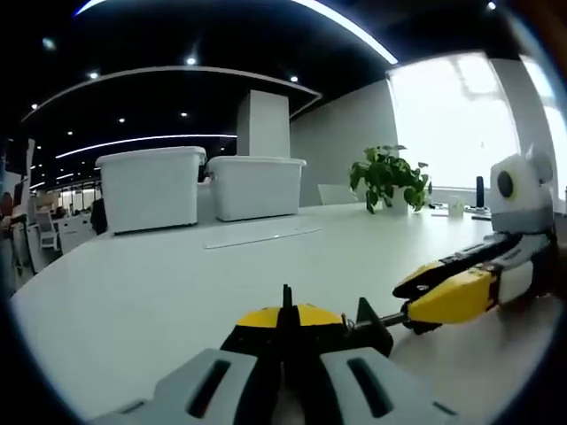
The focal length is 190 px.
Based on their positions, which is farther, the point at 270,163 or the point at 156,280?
the point at 270,163

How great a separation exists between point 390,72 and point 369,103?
673mm

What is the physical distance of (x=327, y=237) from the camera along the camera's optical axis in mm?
420

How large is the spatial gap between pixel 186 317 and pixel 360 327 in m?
0.146

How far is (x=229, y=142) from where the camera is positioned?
17.148ft

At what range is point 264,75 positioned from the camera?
2391mm

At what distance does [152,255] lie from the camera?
294 millimetres

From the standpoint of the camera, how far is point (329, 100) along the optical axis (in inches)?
122.66

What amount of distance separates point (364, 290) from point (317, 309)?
113mm

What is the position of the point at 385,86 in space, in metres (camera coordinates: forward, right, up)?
(2.033, 1.467, 1.962)

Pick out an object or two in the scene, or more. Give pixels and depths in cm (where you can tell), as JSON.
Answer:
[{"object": "black fixture", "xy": [285, 305]}, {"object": "potted plant", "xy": [386, 176], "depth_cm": 71.3}, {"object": "white desk", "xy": [159, 283], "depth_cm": 19.0}, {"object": "thin flat strip", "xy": [261, 237], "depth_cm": 43.8}]

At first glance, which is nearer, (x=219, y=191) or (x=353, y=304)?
(x=353, y=304)

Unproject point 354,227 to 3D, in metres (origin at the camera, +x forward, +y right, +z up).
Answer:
(0.509, 0.187, -0.034)

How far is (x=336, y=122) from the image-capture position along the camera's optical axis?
10.136ft

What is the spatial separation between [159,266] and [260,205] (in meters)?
0.521

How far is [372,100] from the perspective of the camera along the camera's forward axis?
2.318 meters

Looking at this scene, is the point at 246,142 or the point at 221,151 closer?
the point at 246,142

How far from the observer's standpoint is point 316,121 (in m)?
3.547
